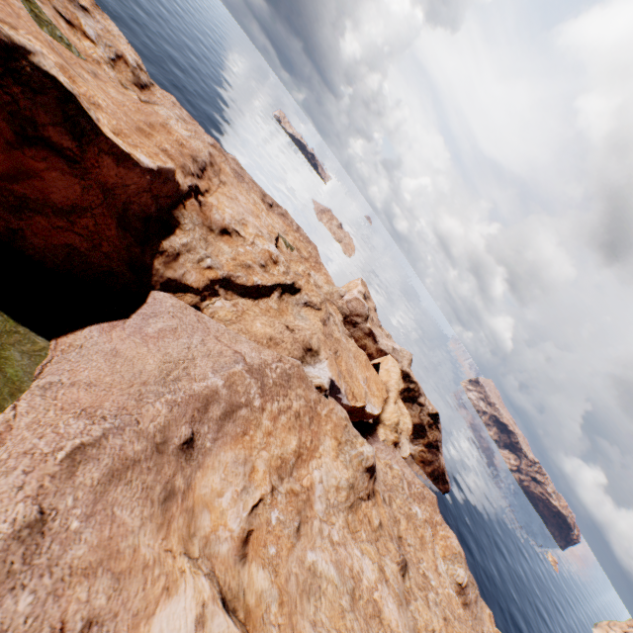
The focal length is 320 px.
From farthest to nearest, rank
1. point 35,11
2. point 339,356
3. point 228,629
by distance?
1. point 339,356
2. point 35,11
3. point 228,629

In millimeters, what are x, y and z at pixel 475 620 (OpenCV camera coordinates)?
(20548, 39368, 40969)

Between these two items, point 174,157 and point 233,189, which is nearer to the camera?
point 174,157

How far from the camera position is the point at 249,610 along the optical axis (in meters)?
15.4

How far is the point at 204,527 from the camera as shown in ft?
52.0

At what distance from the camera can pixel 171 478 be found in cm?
1523

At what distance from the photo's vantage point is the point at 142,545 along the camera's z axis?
41.0 ft

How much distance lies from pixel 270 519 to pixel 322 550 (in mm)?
5057

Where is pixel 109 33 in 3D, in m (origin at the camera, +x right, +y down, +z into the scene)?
(-20.97, -28.68, 32.03)

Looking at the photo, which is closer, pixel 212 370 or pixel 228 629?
pixel 228 629

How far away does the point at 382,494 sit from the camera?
3350cm

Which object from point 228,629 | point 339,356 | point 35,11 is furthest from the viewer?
point 339,356

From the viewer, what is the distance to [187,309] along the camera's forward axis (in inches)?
1019

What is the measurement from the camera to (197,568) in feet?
46.4

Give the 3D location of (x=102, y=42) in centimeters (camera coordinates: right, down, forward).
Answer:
(-2074, -2658, 3066)

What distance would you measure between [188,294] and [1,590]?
2108 centimetres

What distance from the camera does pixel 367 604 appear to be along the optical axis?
21359 millimetres

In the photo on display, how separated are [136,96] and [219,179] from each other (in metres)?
11.1

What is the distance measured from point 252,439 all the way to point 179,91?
87976mm

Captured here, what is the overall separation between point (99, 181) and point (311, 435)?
2313 cm

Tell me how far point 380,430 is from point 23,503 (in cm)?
4789

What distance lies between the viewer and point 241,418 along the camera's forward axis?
812 inches

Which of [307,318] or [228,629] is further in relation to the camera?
[307,318]
